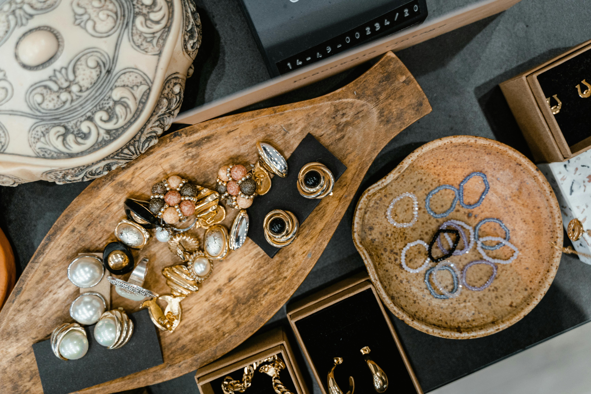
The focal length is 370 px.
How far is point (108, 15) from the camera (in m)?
0.14
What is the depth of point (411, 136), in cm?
24.3
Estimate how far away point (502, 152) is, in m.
0.21
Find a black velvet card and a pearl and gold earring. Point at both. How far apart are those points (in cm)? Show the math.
Black velvet card: pixel (290, 191), depth ~ 19.5 cm
Pearl and gold earring: pixel (113, 329), depth ~ 18.3 cm
Offset across the image ~ 11.2 cm
Depth offset = 19.5 - 18.3 = 1.2 cm
Straight-line distance = sqrt(offset across the image**2 + depth offset**2) = sqrt(11.2**2 + 1.2**2) = 11.3 cm
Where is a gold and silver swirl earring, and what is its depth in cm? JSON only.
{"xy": [315, 181], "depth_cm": 18.8}
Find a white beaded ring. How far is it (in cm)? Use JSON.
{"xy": [502, 242], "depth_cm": 22.2}
